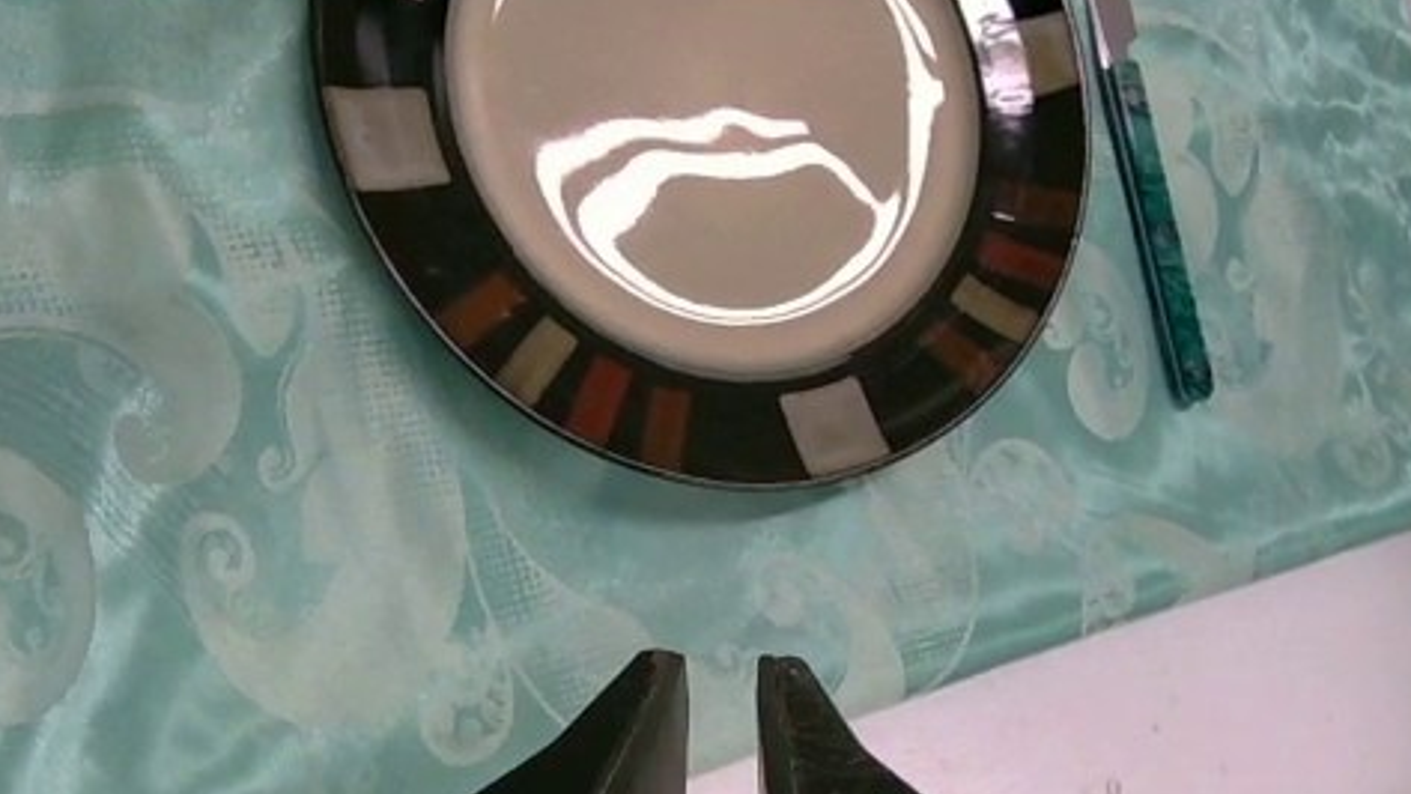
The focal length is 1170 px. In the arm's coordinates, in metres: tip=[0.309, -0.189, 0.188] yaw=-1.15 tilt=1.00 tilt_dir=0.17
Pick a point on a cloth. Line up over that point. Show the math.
Cloth: pixel (186, 568)
Where the gripper would land: (506, 650)
Error right in the picture: about -0.076 m
Error up in the picture: about 0.021 m
Picture right, in the arm's axes = (cos(yaw), sin(yaw)) = (cos(-1.15), sin(-1.15)) = (0.408, -0.913)
Picture up, in the arm's axes = (-sin(yaw), cos(yaw)) = (0.913, 0.408)
Move = error right * picture right + error up * picture up = -0.076 * (0.408, -0.913) + 0.021 * (0.913, 0.408) = (-0.012, 0.078) m
New position = tip + move = (0.309, -0.189) + (-0.012, 0.078) = (0.297, -0.111) m
Length of the move = sqrt((-0.012)^2 + 0.078^2) = 0.079 m
Already lined up (within 0.02 m)? 0.079 >= 0.02, so no
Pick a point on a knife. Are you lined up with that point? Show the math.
Knife: pixel (1114, 22)
Where the gripper would land: (506, 650)
Error right in the picture: about 0.198 m
Error up in the picture: about 0.204 m
Picture right, in the arm's axes = (cos(yaw), sin(yaw)) = (cos(-1.15), sin(-1.15)) = (0.408, -0.913)
Picture up, in the arm's axes = (-sin(yaw), cos(yaw)) = (0.913, 0.408)
Move = error right * picture right + error up * picture up = 0.198 * (0.408, -0.913) + 0.204 * (0.913, 0.408) = (0.267, -0.098) m
New position = tip + move = (0.309, -0.189) + (0.267, -0.098) = (0.576, -0.287) m
Length of the move = sqrt(0.267^2 + (-0.098)^2) = 0.284 m
Lined up (within 0.02 m)? 0.284 >= 0.02, so no
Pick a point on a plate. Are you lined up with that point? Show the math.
Plate: pixel (708, 114)
Where the gripper would land: (506, 650)
Error right in the picture: about 0.054 m
Error up in the picture: about 0.149 m
Picture right, in the arm's axes = (cos(yaw), sin(yaw)) = (cos(-1.15), sin(-1.15)) = (0.408, -0.913)
Picture up, in the arm's axes = (-sin(yaw), cos(yaw)) = (0.913, 0.408)
Move = error right * picture right + error up * picture up = 0.054 * (0.408, -0.913) + 0.149 * (0.913, 0.408) = (0.158, 0.011) m
New position = tip + move = (0.309, -0.189) + (0.158, 0.011) = (0.467, -0.178) m
Length of the move = sqrt(0.158^2 + 0.011^2) = 0.158 m
Lined up (within 0.02 m)? 0.158 >= 0.02, so no
